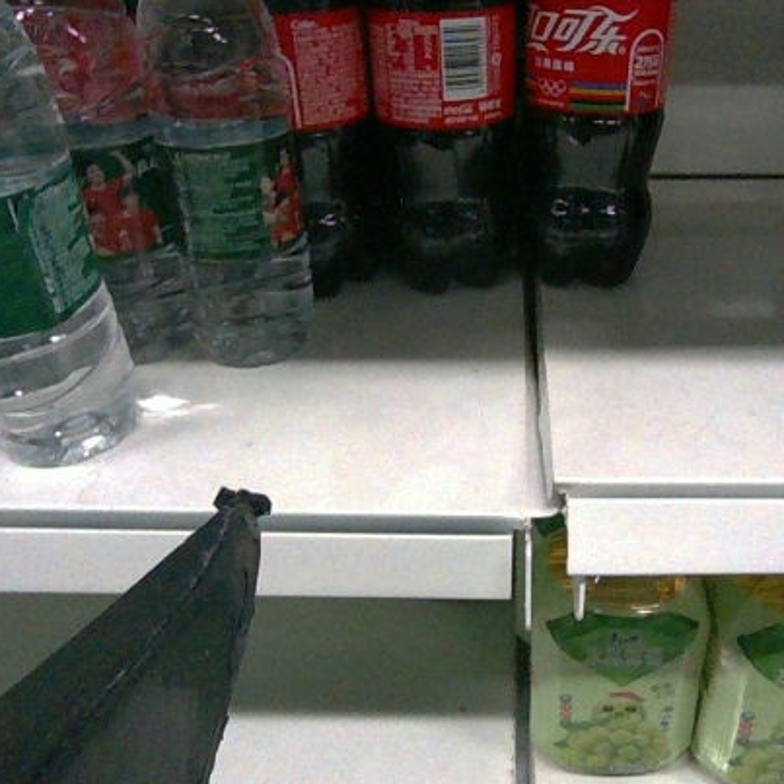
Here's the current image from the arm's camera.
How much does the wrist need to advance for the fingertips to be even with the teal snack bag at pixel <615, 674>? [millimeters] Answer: 194 millimeters.
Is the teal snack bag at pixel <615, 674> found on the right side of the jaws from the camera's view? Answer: Yes.
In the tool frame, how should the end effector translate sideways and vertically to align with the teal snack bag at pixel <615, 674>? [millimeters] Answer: 50 millimeters right / 295 millimeters down.
